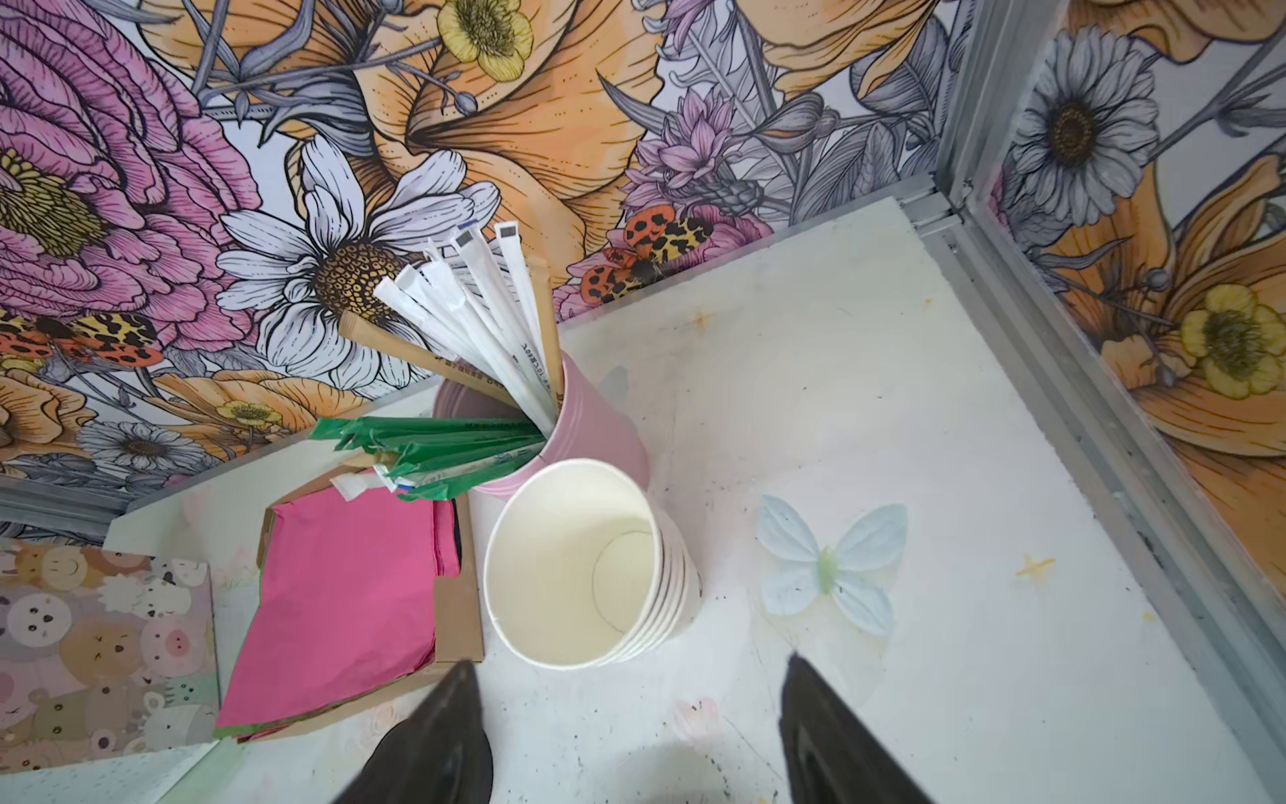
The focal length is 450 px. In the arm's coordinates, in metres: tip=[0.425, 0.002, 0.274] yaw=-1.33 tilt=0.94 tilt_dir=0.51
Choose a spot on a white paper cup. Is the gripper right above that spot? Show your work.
White paper cup: at (557, 557)
Spot straight below the gripper: (764, 654)
Error right in the image: about -0.102 m
Error up in the image: about 0.050 m
Image right, in the arm's axes = (cos(yaw), sin(yaw)) = (cos(-1.33), sin(-1.33)) = (0.238, -0.971)
Image up, in the arm's axes = (-sin(yaw), cos(yaw)) = (0.971, 0.238)
Move = error right * image right + error up * image up = -0.102 * (0.238, -0.971) + 0.050 * (0.971, 0.238) = (0.024, 0.111) m
New position = tip + move = (0.425, 0.002) + (0.024, 0.111) = (0.449, 0.113) m
Length of the move = sqrt(0.024^2 + 0.111^2) = 0.114 m
Lined up (within 0.02 m)? 0.114 >= 0.02, so no
